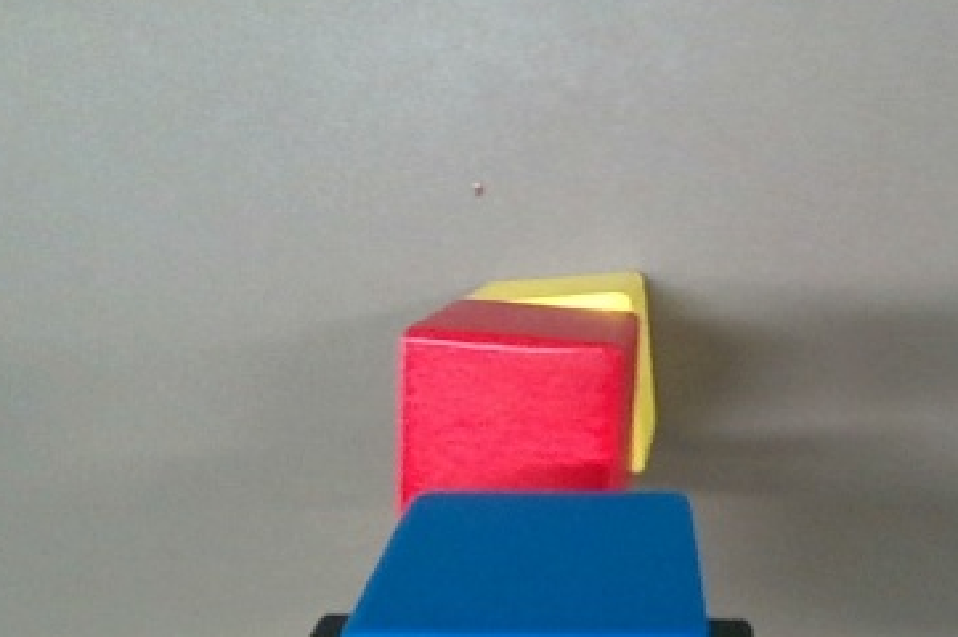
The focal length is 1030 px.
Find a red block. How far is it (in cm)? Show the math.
Pixel: (516, 391)
Edges: (402, 404), (630, 404)
Size in the image = 630 − 402 = 228 px
Real size ≈ 4.8 cm
Distance = focal length × real size / size in the image = 1030 × 4.8 / 228 = 21.7 cm
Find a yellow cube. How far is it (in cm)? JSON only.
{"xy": [616, 293], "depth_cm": 29.2}
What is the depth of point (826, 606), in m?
0.33
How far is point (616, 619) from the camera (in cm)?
13.6
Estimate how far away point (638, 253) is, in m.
0.32
